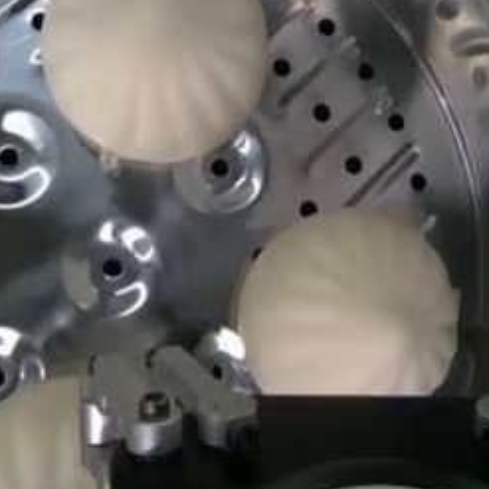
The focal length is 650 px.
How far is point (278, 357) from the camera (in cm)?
22.8
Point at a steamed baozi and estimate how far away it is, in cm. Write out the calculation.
Location: (157, 42)
Opposite edges: (42, 46), (268, 46)
Span in the image = 268 - 42 = 226 px
Physical span ~ 7.1 cm
Distance from the camera = focal length * physical span / span in the image = 650 * 7.1 / 226 = 20.4 cm
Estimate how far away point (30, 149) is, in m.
0.224
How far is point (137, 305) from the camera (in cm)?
22.7
